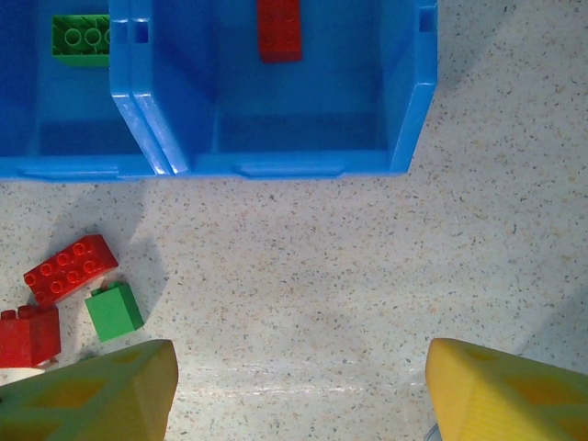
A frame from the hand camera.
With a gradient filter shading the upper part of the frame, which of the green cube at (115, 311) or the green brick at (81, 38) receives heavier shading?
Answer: the green brick
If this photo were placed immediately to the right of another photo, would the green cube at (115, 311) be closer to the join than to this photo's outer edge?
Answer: yes
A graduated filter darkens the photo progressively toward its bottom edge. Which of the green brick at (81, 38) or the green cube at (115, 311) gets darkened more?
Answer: the green cube
